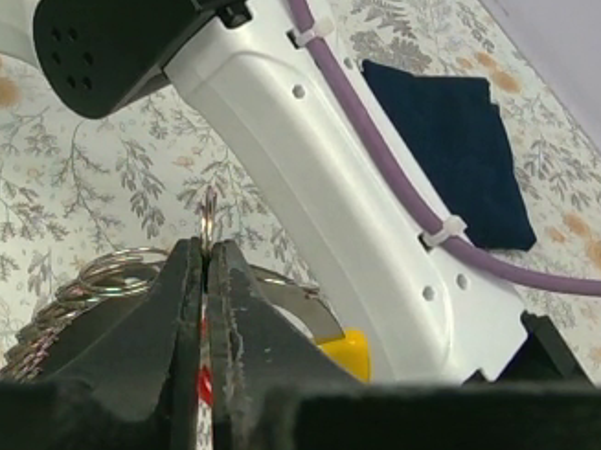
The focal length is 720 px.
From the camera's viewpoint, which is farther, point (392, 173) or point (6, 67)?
point (6, 67)

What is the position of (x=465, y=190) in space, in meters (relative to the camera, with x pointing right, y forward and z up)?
(0.155, 0.705, 0.034)

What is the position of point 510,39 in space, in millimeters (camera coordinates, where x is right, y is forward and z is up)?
(289, 1020, 259)

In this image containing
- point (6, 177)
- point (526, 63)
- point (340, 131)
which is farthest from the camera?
point (526, 63)

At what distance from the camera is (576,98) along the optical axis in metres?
0.935

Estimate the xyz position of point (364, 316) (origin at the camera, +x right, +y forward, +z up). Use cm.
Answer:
(2.5, 30.2, -3.7)

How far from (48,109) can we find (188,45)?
14.77 inches

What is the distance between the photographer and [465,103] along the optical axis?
779 millimetres

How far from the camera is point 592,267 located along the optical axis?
74.8 cm

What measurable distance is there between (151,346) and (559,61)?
96.1cm

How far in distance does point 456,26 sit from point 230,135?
2.409 ft

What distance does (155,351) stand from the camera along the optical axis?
87 millimetres

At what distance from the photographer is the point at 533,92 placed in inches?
36.18

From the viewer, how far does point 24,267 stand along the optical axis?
0.512 m

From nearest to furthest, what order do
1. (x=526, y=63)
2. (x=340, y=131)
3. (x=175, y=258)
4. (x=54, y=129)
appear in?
1. (x=175, y=258)
2. (x=340, y=131)
3. (x=54, y=129)
4. (x=526, y=63)

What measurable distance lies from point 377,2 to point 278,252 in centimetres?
45.6

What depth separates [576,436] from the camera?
35mm

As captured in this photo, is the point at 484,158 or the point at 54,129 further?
the point at 484,158

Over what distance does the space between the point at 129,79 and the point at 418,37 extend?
66.9 centimetres

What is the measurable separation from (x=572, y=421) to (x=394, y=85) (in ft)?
2.485

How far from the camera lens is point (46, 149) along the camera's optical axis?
0.584m

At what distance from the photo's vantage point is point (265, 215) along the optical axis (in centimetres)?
63.0

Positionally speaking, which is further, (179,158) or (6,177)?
(179,158)
